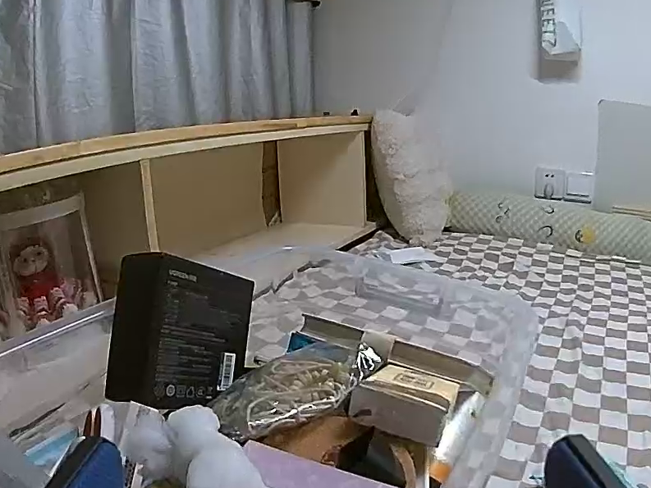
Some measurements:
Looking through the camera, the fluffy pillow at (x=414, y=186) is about 118 cm away.
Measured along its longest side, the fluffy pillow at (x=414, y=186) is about 34 cm.
